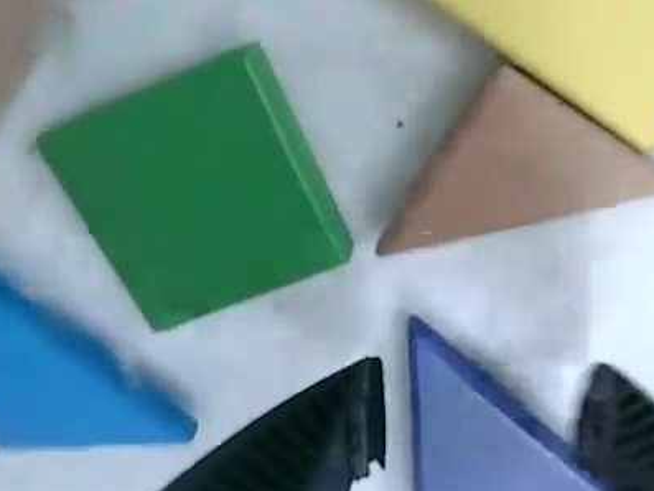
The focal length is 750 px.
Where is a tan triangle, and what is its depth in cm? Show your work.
Position in the image: (513, 170)
Edges: (496, 69), (532, 225)
Size in pixels = √((532 − 496)² + (225 − 69)²) = 160 px
Real size ≈ 2.5 cm
Depth = focal length × real size / size in pixels = 750 × 2.5 / 160 = 11.7 cm
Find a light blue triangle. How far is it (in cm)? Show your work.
Position in the image: (43, 366)
Edges: (3, 448), (86, 333)
Size in pixels = √((86 − 3)² + (448 − 333)²) = 142 px
Real size ≈ 2.5 cm
Depth = focal length × real size / size in pixels = 750 × 2.5 / 142 = 13.2 cm
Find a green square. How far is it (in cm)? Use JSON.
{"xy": [191, 188], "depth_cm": 11.2}
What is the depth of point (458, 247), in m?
0.125
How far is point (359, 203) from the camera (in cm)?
12.3
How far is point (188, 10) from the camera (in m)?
0.111
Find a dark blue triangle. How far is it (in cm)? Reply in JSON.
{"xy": [478, 468], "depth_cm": 13.4}
